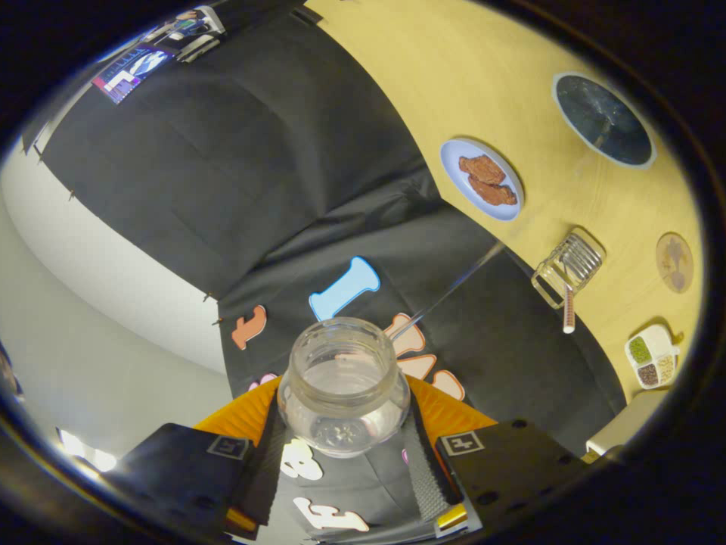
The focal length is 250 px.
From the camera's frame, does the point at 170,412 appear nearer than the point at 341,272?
No

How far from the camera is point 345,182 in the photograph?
1.134m

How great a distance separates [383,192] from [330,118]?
46.9 cm

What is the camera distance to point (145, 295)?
1587 mm

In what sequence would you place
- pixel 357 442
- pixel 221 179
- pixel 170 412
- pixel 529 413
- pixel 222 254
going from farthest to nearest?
pixel 170 412 → pixel 222 254 → pixel 221 179 → pixel 529 413 → pixel 357 442

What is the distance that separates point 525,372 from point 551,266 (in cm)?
39.5

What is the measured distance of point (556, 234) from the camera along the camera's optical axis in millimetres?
336

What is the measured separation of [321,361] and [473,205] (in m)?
0.661

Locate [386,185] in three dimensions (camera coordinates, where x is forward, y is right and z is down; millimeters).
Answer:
(1111, 113, -476)

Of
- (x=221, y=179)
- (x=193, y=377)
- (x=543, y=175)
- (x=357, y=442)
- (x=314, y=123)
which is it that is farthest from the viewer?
(x=193, y=377)

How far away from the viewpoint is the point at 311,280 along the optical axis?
3.556 feet

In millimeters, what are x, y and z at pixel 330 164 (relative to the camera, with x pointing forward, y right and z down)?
(1050, -142, -577)

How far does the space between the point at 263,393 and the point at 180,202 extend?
4.685 ft

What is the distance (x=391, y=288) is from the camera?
827mm

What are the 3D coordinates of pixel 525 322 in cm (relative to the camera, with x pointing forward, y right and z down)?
(53.8, 42.7, 14.4)

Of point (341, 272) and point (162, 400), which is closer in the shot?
point (341, 272)

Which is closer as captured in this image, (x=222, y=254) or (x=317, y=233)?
(x=317, y=233)

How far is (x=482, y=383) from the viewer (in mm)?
519

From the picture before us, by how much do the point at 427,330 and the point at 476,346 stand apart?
0.503ft

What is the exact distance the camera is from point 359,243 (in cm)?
102.0

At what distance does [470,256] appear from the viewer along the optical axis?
0.720m

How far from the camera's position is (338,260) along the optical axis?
1.046 m

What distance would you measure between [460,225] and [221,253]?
4.321 feet
